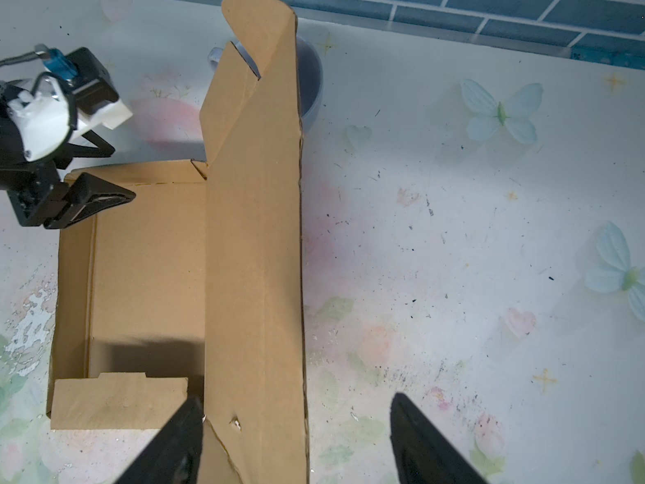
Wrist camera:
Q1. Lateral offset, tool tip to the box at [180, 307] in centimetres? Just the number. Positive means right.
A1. -14.8

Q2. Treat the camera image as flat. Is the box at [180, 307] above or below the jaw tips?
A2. above

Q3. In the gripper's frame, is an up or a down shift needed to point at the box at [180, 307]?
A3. down

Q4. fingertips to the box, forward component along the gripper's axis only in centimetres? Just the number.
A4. 23.4

